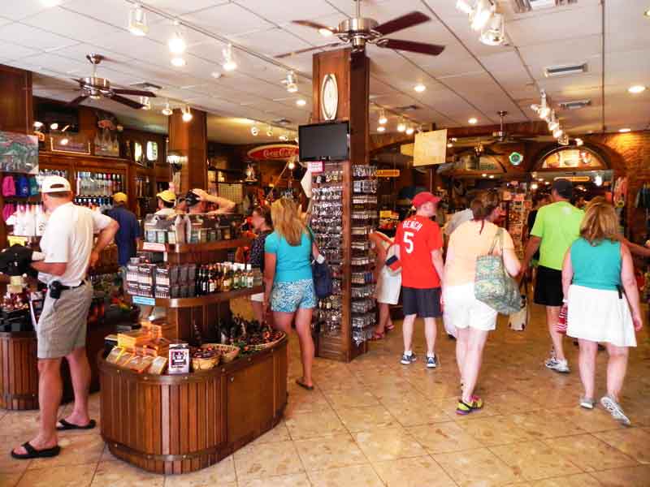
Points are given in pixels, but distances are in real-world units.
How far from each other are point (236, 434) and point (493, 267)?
81.5 inches

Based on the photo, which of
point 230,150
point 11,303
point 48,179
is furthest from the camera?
point 230,150

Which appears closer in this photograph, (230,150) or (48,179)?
(48,179)

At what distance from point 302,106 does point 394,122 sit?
231cm

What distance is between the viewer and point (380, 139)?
11.6m

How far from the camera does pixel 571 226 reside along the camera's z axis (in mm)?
4629

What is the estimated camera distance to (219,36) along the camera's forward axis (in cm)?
502

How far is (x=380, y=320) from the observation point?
6086 millimetres

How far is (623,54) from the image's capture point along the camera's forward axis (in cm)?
553

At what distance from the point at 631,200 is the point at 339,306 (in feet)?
30.2

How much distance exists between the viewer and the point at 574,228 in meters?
4.62

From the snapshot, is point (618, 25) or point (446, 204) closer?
point (618, 25)

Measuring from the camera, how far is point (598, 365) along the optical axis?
501 cm

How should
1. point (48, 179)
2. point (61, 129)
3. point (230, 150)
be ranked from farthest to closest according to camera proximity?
point (230, 150) → point (61, 129) → point (48, 179)

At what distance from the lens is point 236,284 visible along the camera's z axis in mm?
3430

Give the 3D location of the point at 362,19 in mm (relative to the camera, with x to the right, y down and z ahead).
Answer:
(300, -1786, 4012)

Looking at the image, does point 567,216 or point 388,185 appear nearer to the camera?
point 567,216

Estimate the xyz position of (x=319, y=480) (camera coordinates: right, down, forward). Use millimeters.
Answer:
(-31, 1374, 2916)

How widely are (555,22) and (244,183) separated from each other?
1031 cm

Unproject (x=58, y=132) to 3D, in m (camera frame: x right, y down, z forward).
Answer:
(-4.56, -1.89, 8.62)

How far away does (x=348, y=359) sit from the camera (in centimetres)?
512

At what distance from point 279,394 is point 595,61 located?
517 centimetres

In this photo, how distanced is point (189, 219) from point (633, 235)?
11357mm
